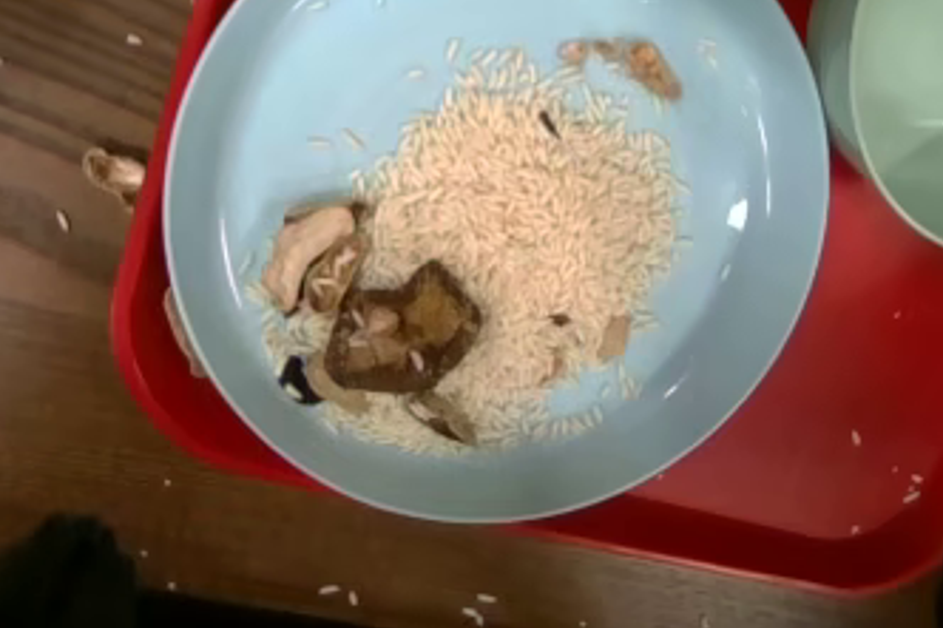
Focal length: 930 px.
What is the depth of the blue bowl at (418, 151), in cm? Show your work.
Actual span ≈ 18.4 cm
Edges: (213, 35), (777, 354)
Span in pixels = √((777 − 213)² + (354 − 35)²) = 648 px
Distance = focal length × actual span ÷ span in pixels = 930 × 18.4 ÷ 648 = 26.4 cm
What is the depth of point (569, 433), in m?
0.292
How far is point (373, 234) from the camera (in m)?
0.258
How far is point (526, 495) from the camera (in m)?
0.281
